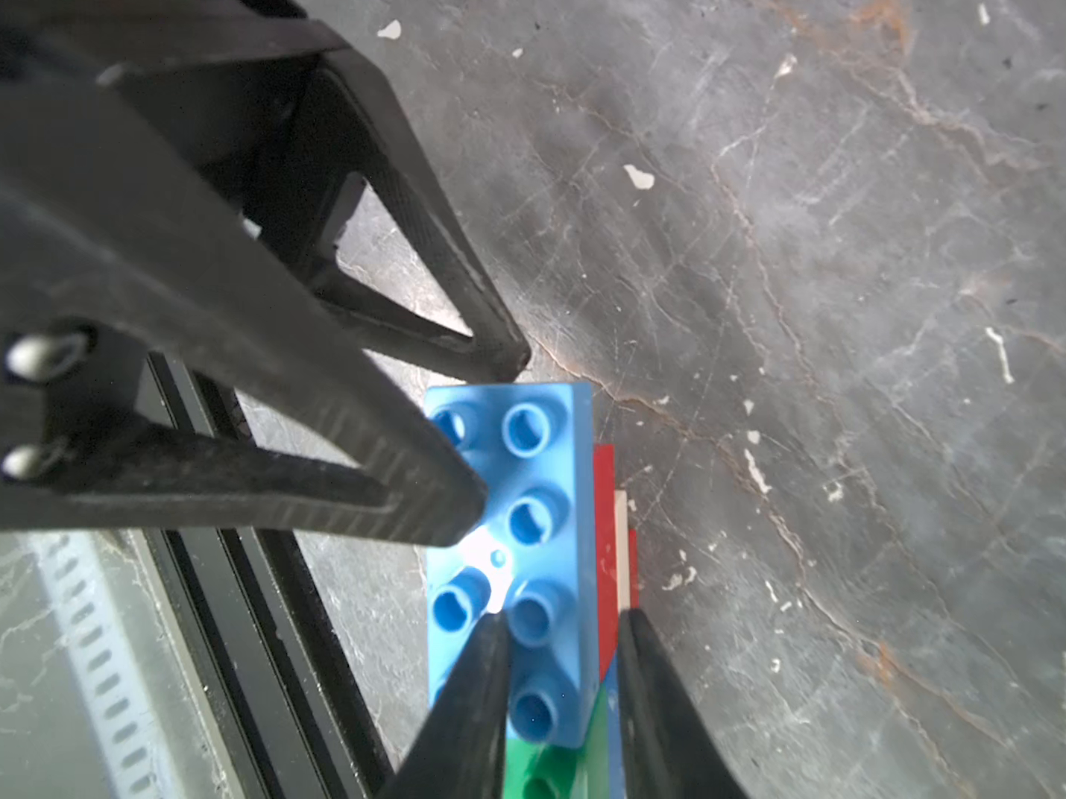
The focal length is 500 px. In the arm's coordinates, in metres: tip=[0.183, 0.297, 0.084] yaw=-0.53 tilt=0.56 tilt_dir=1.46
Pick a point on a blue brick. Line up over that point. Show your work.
Blue brick: pixel (519, 567)
Going straight down, the gripper lands at: (565, 636)
Offset right in the image ≈ -0.008 m
Offset up in the image ≈ 0.012 m
Image right, in the arm's axes = (cos(yaw), sin(yaw)) = (cos(-0.53), sin(-0.53)) = (0.863, -0.506)
Image up, in the arm's axes = (-sin(yaw), cos(yaw)) = (0.506, 0.863)
Move = offset right * image right + offset up * image up = -0.008 * (0.863, -0.506) + 0.012 * (0.506, 0.863) = (-0.001, 0.014) m
Goal = tip + move = (0.183, 0.297) + (-0.001, 0.014) = (0.182, 0.311) m
Distance to move = sqrt((-0.001)^2 + 0.014^2) = 0.014 m
Lined up to begin with (within 0.02 m)? 0.014 < 0.02, so yes
